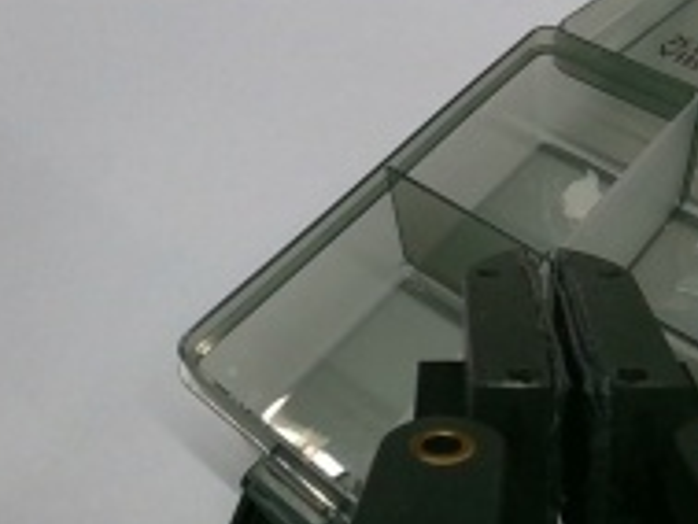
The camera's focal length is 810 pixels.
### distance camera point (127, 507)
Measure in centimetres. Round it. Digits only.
19

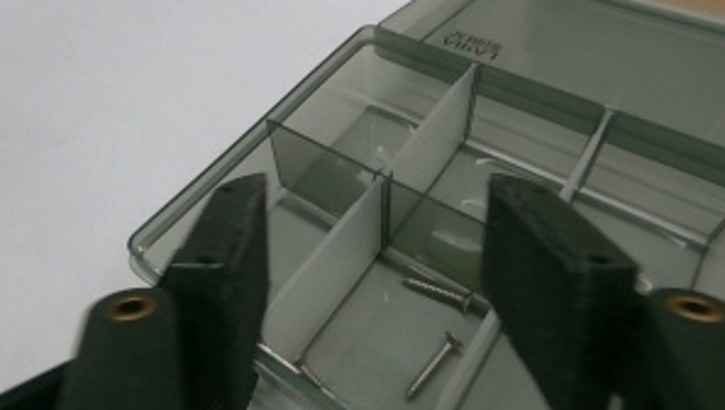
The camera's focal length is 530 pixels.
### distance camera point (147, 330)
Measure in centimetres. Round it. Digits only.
6

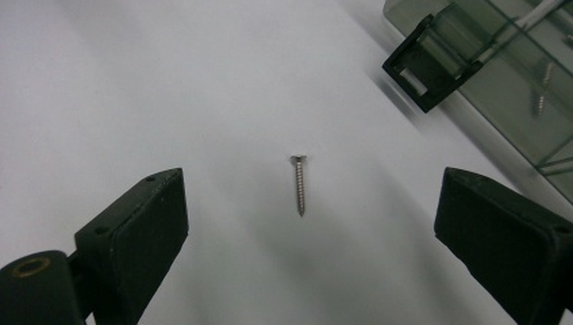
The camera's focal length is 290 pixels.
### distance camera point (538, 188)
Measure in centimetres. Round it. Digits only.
12

